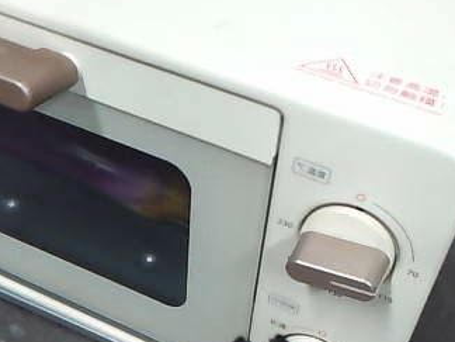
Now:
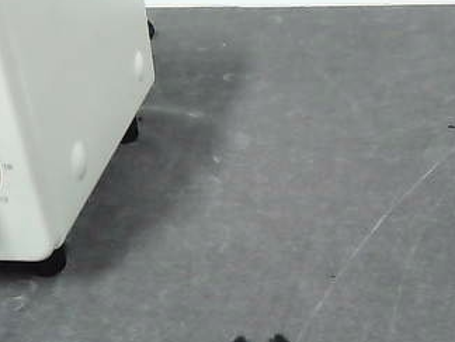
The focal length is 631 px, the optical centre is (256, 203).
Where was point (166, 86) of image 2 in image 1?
hidden
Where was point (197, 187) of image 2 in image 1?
out of view
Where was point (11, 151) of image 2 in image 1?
out of view
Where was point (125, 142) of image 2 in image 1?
hidden
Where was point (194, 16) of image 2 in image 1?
out of view
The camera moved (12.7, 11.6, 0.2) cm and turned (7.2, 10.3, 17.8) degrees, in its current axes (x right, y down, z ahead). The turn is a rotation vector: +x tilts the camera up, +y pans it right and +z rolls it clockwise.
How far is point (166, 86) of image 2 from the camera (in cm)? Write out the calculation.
Same point in image 1: hidden, so can't triangulate
Depth by eye ≈ 51.7 cm
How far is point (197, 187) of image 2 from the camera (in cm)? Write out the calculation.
Same point in image 1: out of view, so can't triangulate
Depth by eye ≈ 38.8 cm
